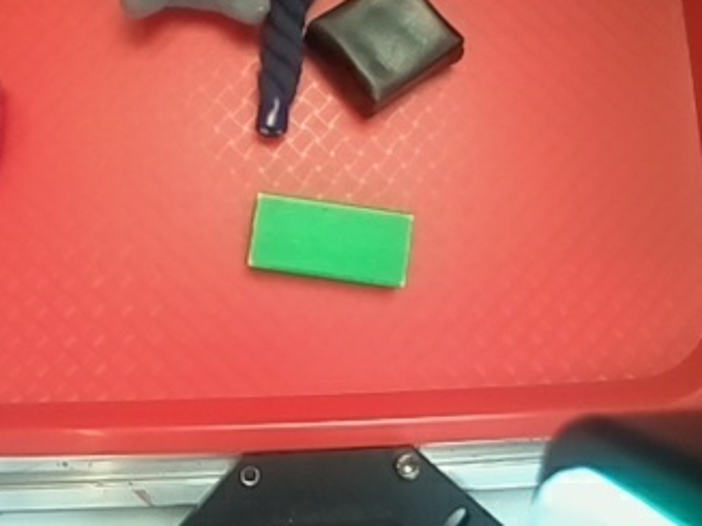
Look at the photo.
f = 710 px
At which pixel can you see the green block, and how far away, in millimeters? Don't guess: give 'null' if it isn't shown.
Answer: [329, 243], 306mm
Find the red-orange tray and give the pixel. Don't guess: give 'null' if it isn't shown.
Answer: [569, 288]
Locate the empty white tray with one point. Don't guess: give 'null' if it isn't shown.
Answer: null
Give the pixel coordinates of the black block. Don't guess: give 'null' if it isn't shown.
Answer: [383, 39]
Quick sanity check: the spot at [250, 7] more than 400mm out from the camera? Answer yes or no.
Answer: No
